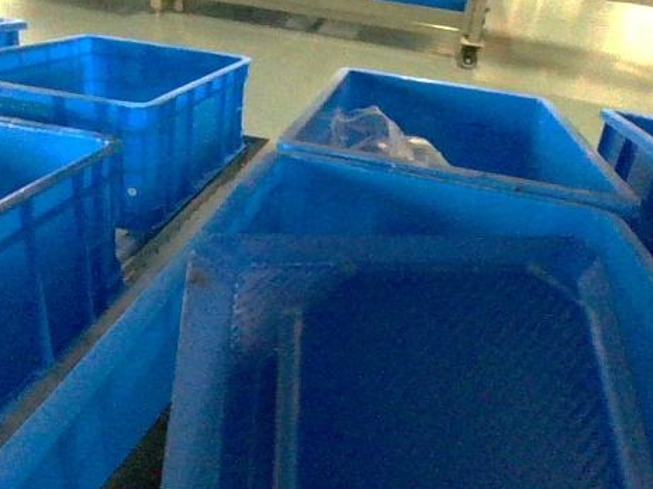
Question: Which is more close to camera, the spot at pixel (166, 165) or the spot at pixel (569, 229)? Use a full sentence.
Answer: Between the spot at pixel (569, 229) and the spot at pixel (166, 165), the nearer to the camera turns out to be the spot at pixel (569, 229).

Question: Depth to the spot at pixel (230, 90), please. Use a full sentence.
Answer: The camera is separated from the spot at pixel (230, 90) by 907 millimeters.

Question: What's the depth to the spot at pixel (508, 198)? Use a full sentence.
Answer: The spot at pixel (508, 198) has a depth from the camera of 525 millimeters.

